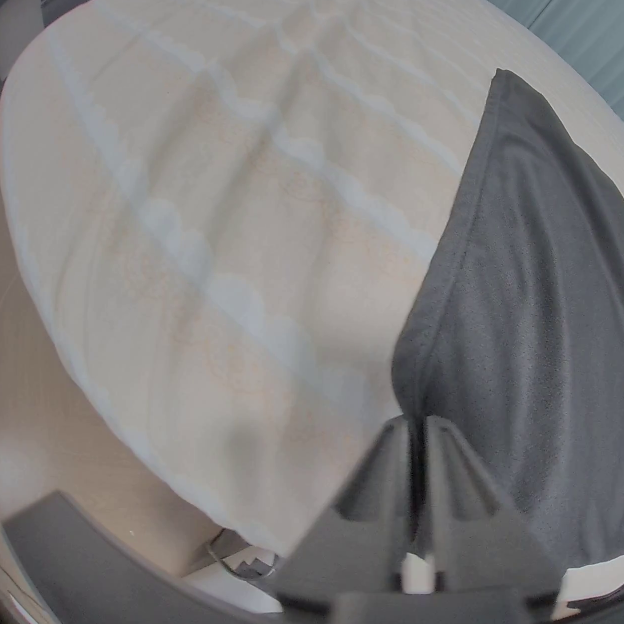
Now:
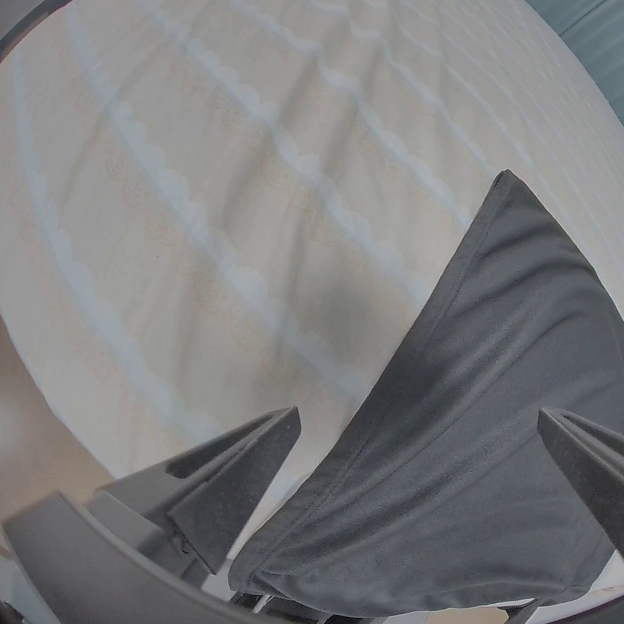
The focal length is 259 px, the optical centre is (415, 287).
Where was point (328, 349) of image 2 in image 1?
[319, 153]
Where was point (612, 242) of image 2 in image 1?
[613, 168]
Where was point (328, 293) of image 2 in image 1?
[322, 115]
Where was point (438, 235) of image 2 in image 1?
[429, 102]
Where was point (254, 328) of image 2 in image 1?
[244, 130]
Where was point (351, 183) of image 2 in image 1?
[343, 62]
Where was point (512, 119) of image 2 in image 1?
[486, 58]
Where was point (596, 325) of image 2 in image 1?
[619, 223]
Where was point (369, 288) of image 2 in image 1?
[363, 118]
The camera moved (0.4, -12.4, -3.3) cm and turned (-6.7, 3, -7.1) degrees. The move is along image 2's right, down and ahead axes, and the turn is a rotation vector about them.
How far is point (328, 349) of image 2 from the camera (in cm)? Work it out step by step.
In image 1: (319, 153)
Lens distortion: too large to triangulate
Depth ≈ 14.2 cm
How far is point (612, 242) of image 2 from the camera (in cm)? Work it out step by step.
In image 1: (613, 168)
Lens distortion: too large to triangulate
Depth ≈ 38.2 cm
